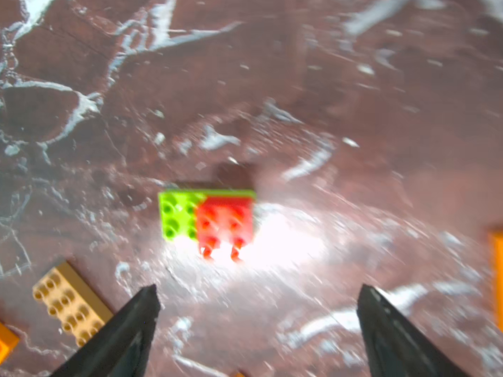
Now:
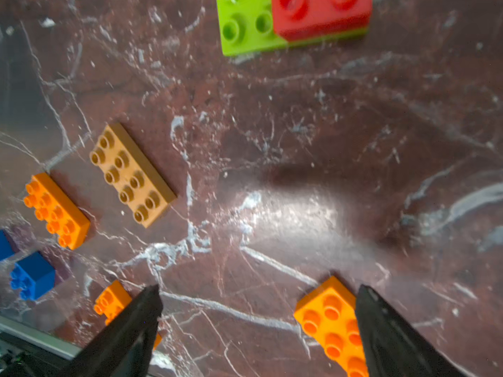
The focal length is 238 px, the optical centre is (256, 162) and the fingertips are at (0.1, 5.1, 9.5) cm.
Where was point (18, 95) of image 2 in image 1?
out of view
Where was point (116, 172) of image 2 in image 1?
[60, 305]
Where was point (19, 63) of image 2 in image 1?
out of view
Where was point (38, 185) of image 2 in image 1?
out of view
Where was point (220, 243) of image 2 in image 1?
[157, 354]
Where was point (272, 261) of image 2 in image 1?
[197, 364]
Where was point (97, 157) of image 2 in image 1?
[40, 294]
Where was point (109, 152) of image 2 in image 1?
[54, 291]
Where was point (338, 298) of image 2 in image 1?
out of view
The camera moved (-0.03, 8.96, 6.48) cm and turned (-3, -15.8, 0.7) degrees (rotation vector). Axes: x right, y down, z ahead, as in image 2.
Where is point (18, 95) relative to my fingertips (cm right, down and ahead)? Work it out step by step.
Same point in image 1: out of view, so can't triangulate
Depth ≈ 20.3 cm
Right of the camera ≈ -20.3 cm
Down from the camera ≈ -5.4 cm
Offset = (right, down, depth) - fingertips = (-20.3, -5.4, 20.3) - (0.1, 5.1, 9.5) = (-20.4, -10.5, 10.8) cm
Between the fingers? no
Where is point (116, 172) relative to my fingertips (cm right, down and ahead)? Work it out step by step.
Same point in image 1: (60, 305)
Lens distortion: small, but non-square pixels can throw off triangulation
Depth ≈ 16.4 cm
Right of the camera = (x - centre x) * depth / focal length = (116 - 256) * 16.4 / 238 = -9.6 cm
Down from the camera = (y - centre y) * depth / focal length = (172 - 162) * 16.4 / 238 = 0.7 cm
Offset = (right, down, depth) - fingertips = (-9.6, 0.7, 16.4) - (0.1, 5.1, 9.5) = (-9.7, -4.4, 6.9) cm
Between the fingers? no
